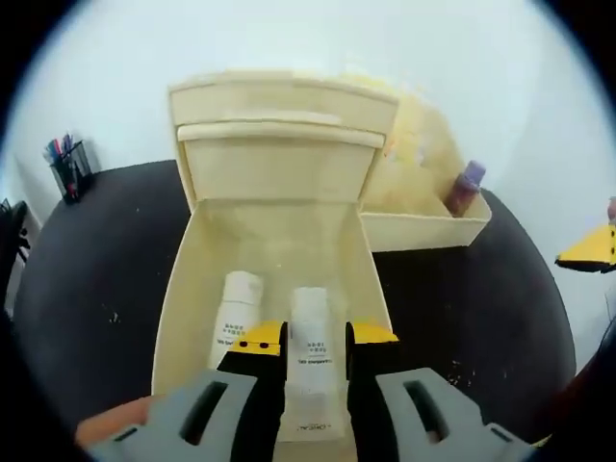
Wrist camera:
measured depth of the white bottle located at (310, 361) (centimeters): 10.7
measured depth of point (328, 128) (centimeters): 10.6
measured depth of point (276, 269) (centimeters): 16.3
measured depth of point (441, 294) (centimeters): 18.0
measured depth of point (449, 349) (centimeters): 13.5
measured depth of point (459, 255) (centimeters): 22.4
